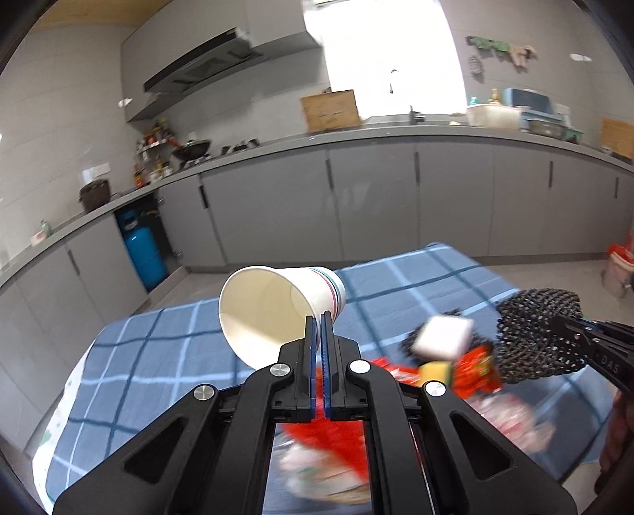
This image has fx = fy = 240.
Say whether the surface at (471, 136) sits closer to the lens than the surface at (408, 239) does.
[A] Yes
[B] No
A
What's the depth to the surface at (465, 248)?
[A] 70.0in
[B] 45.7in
B
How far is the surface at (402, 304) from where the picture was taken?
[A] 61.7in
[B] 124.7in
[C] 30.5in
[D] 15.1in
D
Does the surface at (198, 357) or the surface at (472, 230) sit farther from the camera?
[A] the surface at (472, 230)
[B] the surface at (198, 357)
A
